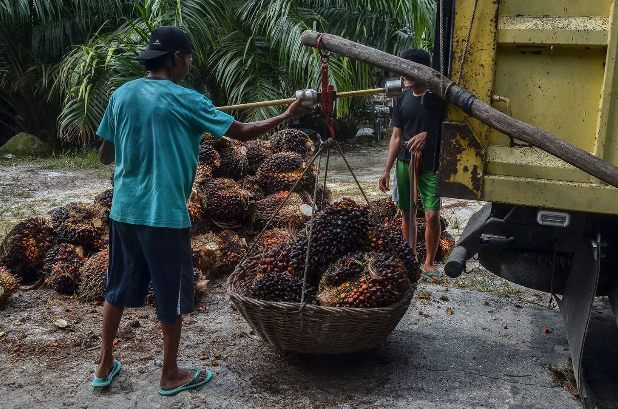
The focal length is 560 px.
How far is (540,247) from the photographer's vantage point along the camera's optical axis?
9.50 ft

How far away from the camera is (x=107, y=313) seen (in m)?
2.94

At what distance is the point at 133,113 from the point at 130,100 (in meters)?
0.07

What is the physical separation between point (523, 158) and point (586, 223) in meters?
0.47

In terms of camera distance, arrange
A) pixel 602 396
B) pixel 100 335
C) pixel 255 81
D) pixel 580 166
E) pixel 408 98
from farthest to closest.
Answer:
pixel 255 81, pixel 408 98, pixel 100 335, pixel 602 396, pixel 580 166

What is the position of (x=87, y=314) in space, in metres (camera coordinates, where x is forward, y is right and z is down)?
(3.99, -1.57, 0.78)

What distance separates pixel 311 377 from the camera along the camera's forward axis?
121 inches

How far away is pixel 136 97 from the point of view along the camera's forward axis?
2693mm

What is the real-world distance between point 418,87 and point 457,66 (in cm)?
180

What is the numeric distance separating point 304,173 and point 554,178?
127 centimetres

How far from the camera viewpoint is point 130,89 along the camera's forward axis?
2716 millimetres

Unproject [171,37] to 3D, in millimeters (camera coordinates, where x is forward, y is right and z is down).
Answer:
(2737, -674, -818)

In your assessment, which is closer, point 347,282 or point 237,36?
point 347,282

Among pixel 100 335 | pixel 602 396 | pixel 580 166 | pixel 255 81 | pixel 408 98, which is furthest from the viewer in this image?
pixel 255 81

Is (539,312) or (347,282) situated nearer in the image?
(347,282)

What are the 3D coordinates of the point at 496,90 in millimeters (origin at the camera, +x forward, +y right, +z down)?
(2698, 902, -550)

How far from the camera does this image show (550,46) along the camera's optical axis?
8.42 ft

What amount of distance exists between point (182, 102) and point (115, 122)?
0.37 m

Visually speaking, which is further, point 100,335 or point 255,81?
point 255,81

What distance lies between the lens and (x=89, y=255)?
461cm

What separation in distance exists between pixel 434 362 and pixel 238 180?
293 cm

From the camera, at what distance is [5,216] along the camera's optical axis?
652 cm

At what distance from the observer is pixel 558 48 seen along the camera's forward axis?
8.45 ft
